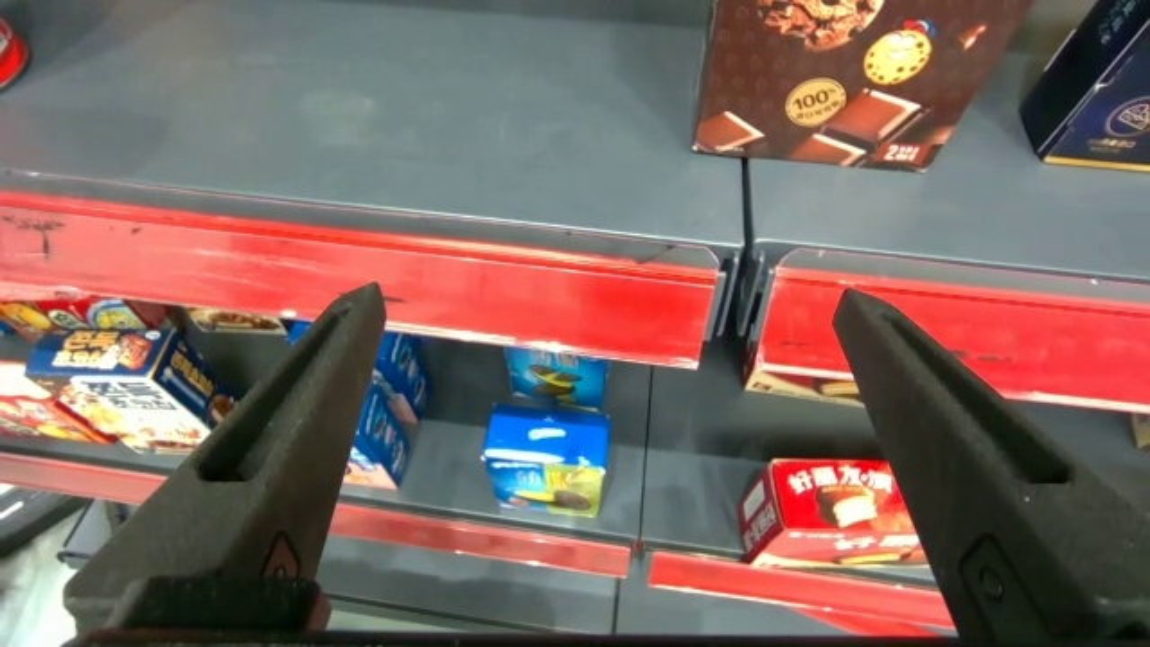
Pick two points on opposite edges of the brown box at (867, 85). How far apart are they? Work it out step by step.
Actual span ≈ 9.3 cm
Opposite edges: (699, 85), (983, 85)
Span in the image = 983 - 699 = 284 px
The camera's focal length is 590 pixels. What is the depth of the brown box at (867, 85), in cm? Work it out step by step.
Depth = focal length × actual span / span in the image = 590 × 9.3 / 284 = 19.3 cm
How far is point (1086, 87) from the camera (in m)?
0.206
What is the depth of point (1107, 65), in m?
0.198
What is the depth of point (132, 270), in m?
0.238
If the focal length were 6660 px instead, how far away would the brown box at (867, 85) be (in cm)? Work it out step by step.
Depth = focal length × actual span / span in the image = 6660 × 9.3 / 284 = 218.1 cm
